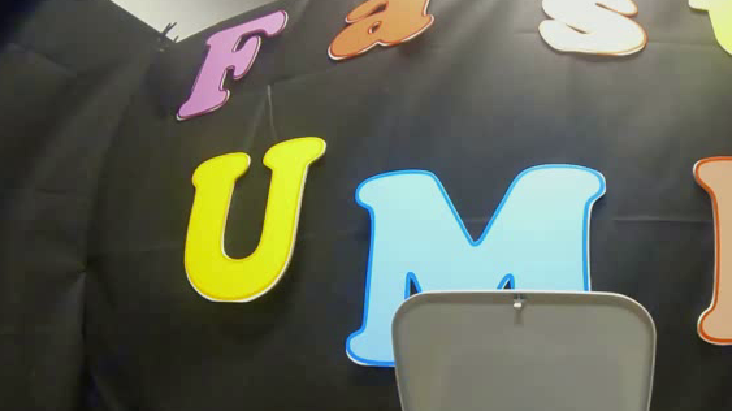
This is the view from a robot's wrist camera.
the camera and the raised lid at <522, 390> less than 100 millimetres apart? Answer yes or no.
No.
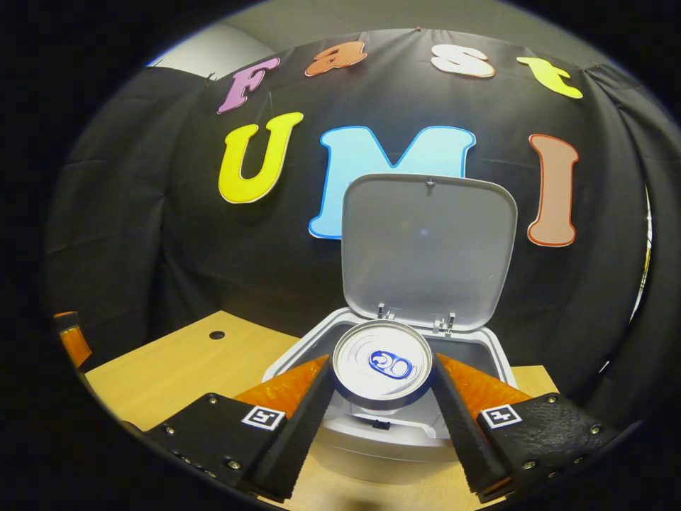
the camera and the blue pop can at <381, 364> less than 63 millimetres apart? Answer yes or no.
No.
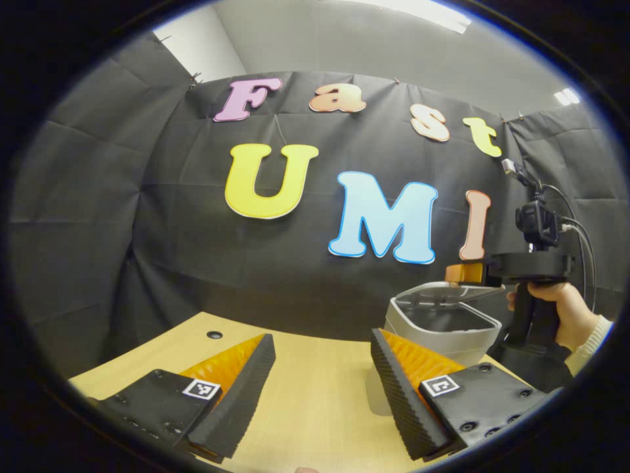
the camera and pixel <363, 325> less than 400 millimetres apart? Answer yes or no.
No.
